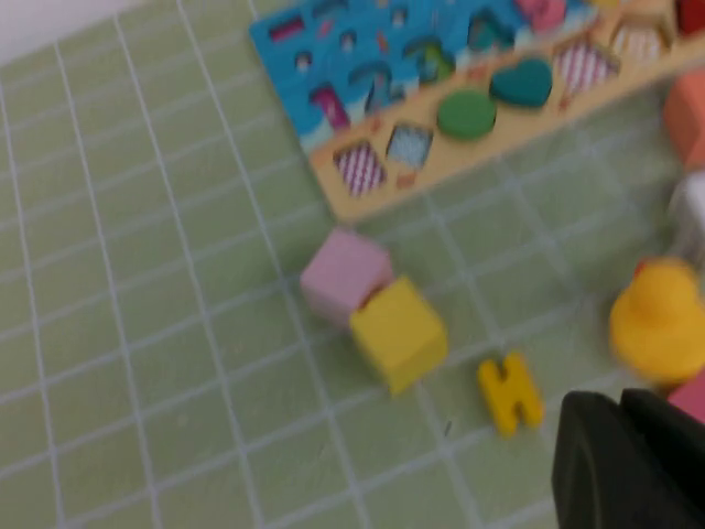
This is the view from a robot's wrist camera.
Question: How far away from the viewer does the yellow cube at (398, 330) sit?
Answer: 33.9 cm

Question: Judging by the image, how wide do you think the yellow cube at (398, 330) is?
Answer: 4.2 cm

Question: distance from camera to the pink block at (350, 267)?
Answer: 36.1 cm

